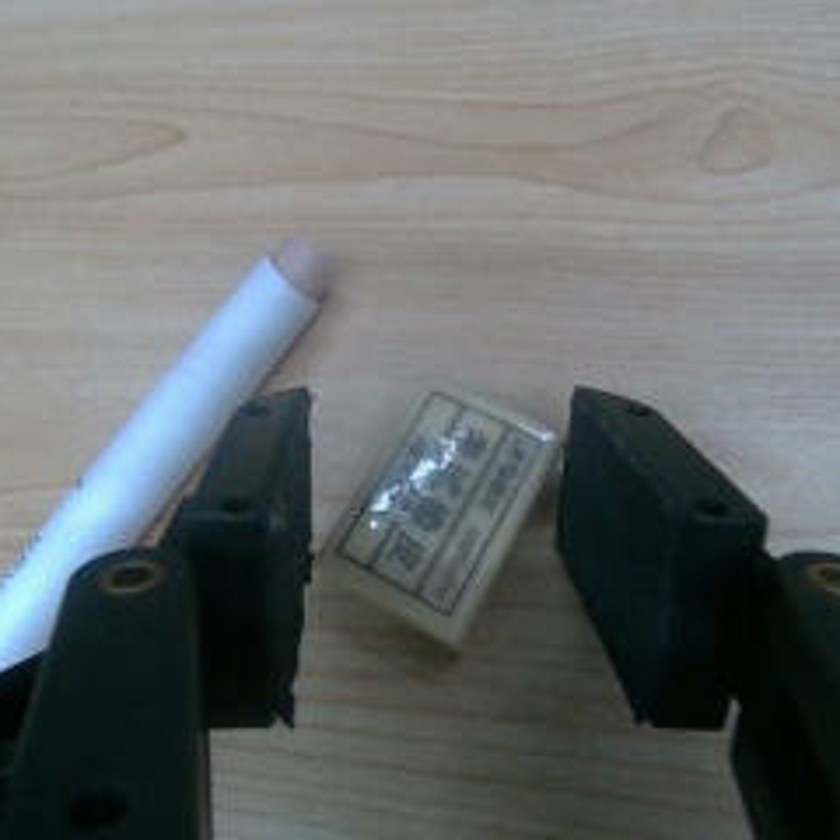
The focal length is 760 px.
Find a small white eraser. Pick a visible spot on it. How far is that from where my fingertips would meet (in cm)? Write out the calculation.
Where the fingertips would meet: pixel (423, 463), depth ≈ 11.2 cm
Small white eraser: pixel (439, 519), depth ≈ 10.3 cm
Ahead = object depth − fingertip depth = 10.3 − 11.2 = -0.9 cm
Right of the fingertips ≈ 0.1 cm
Down from the fingertips ≈ 0.7 cm
Straight-line distance = √(ahead² + right² + down²) = √((-0.9)² + 0.1² + 0.7²) = 1.1 cm
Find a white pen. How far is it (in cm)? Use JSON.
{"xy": [148, 460], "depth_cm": 11.7}
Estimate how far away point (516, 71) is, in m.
0.15
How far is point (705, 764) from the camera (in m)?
0.10
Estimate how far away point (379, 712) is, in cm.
10.6
